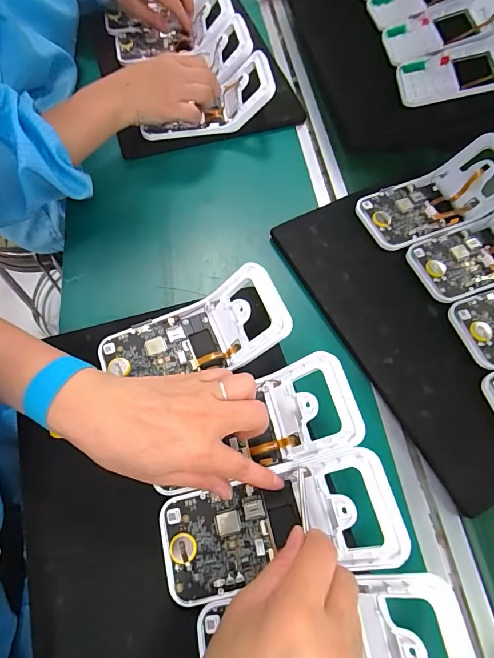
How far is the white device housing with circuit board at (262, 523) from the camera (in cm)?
28.8
